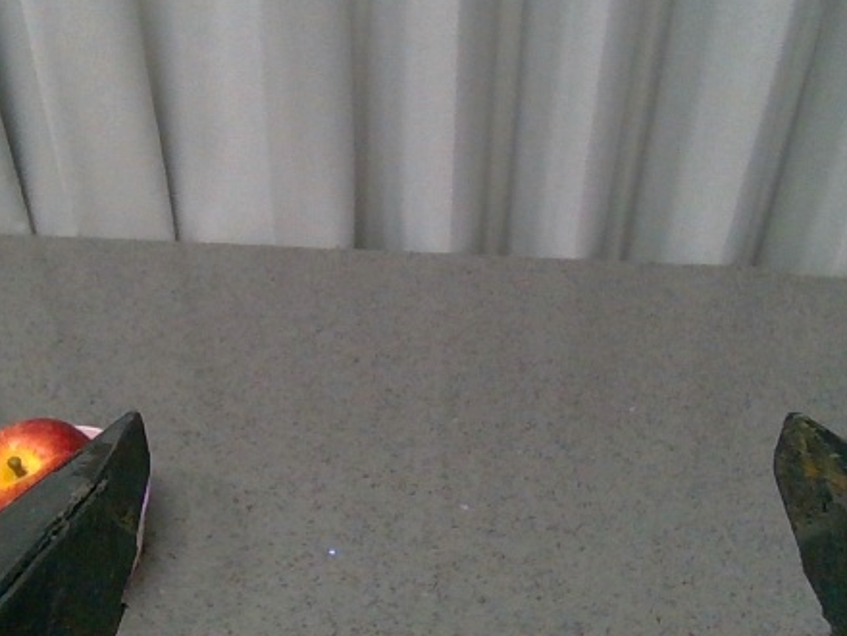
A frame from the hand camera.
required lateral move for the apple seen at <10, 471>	left
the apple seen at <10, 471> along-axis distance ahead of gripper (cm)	18.9
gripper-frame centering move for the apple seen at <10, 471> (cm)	18.8 left, then 20.1 down
